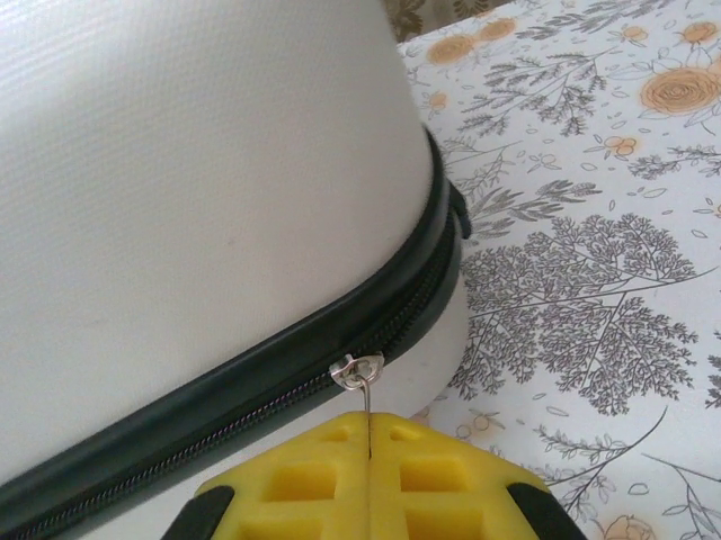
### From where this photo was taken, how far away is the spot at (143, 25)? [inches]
3.0 in.

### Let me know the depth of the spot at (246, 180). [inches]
3.6 in.

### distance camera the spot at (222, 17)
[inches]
3.1 in.

